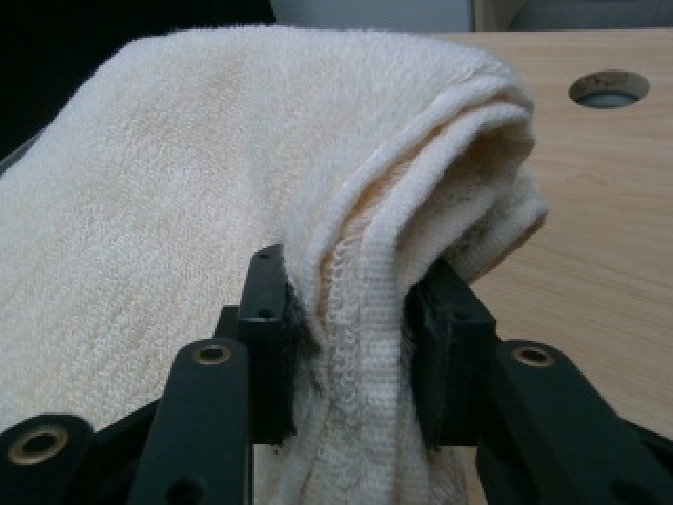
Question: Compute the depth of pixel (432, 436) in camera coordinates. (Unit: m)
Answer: Pixel (432, 436) sits about 0.078 metres away.

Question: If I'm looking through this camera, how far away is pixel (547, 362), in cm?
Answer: Somewhere near 6.9 centimetres.

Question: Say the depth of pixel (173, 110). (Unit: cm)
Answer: Roughly 11.4 centimetres from the viewpoint.

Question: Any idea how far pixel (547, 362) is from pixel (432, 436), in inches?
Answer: Looks like 0.9 inches.

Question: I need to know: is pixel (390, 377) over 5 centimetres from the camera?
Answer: Yes

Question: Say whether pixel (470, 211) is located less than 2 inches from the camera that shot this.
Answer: No

